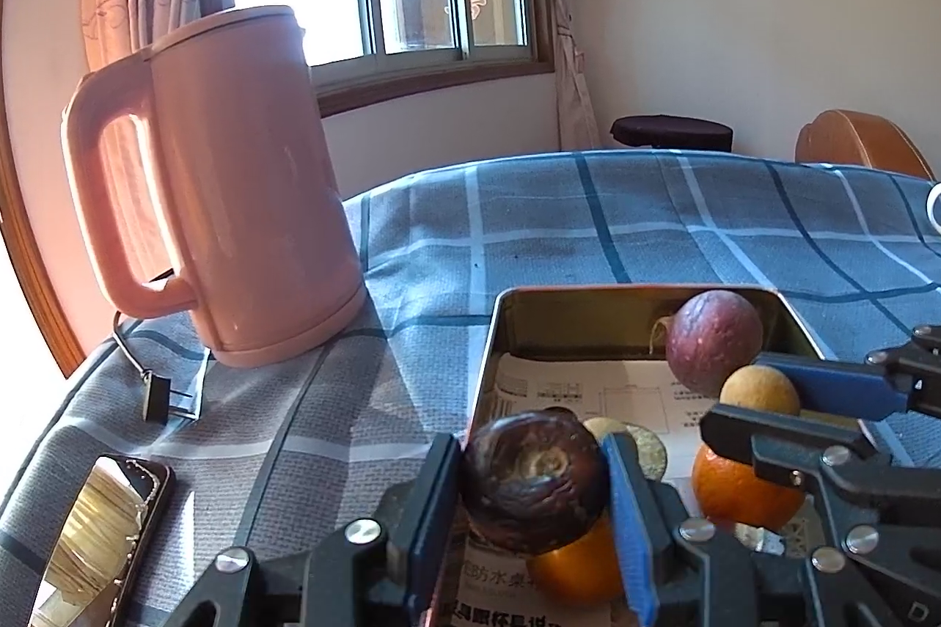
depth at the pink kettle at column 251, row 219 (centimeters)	23
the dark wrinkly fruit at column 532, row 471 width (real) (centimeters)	4
